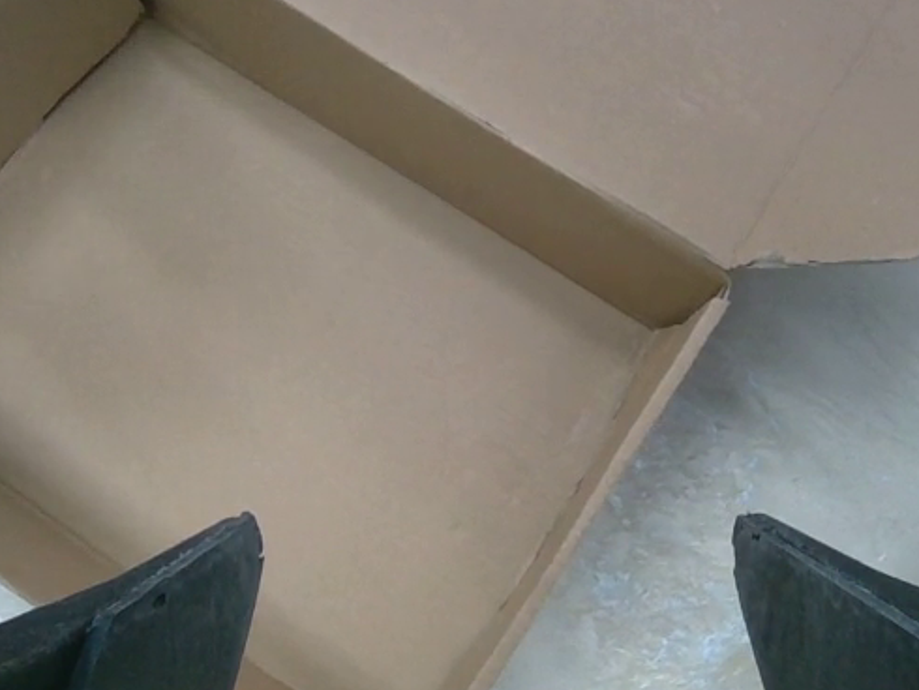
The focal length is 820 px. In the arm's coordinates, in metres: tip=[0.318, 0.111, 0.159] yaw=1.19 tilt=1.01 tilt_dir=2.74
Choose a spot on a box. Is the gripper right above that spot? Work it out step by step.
Box: pixel (269, 246)
Where the gripper would land: (488, 519)
Gap right in the image ≈ -0.084 m
Gap up in the image ≈ 0.102 m
Image right, in the arm's axes = (cos(yaw), sin(yaw)) = (cos(1.19), sin(1.19)) = (0.372, 0.928)
Image up, in the arm's axes = (-sin(yaw), cos(yaw)) = (-0.928, 0.372)
Move = gap right × image right + gap up × image up = -0.084 × (0.372, 0.928) + 0.102 × (-0.928, 0.372) = (-0.126, -0.040) m
New position = tip + move = (0.318, 0.111) + (-0.126, -0.040) = (0.192, 0.071) m
Length of the move = √((-0.126)² + (-0.040)²) = 0.132 m
Lined up (within 0.02 m)? 0.132 ≥ 0.02, so no
